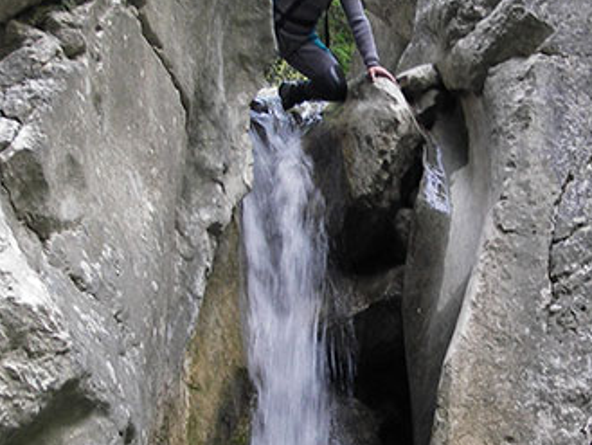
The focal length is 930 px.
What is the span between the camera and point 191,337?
21.6 feet

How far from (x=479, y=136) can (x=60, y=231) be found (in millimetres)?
4246

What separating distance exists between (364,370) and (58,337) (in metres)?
4.71

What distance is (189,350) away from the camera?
260 inches

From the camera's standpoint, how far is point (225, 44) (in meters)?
7.74

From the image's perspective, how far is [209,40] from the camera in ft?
23.4

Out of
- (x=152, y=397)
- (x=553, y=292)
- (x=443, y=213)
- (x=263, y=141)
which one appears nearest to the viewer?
(x=152, y=397)

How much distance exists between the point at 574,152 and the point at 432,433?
241cm

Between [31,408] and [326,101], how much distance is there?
246 inches

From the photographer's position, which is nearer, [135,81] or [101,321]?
[101,321]

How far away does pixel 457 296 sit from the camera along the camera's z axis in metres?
6.99

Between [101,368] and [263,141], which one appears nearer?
[101,368]

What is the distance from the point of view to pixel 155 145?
5.92 meters

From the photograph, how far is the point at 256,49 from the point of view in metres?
7.86

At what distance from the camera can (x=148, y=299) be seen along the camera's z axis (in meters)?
5.35

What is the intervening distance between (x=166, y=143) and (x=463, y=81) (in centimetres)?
315

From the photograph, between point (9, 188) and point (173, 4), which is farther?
point (173, 4)

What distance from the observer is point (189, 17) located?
669 centimetres

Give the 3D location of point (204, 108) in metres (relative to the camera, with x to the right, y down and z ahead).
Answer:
(-0.67, -0.83, 7.00)

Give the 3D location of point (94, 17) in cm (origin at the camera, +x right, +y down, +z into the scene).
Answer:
(-112, -114, 540)

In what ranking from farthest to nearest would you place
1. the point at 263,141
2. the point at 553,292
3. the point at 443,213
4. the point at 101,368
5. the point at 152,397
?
the point at 263,141
the point at 443,213
the point at 553,292
the point at 152,397
the point at 101,368

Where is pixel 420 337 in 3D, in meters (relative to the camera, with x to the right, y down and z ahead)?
(1.00, 0.93, 7.38)

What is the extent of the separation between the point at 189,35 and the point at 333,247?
2742 mm
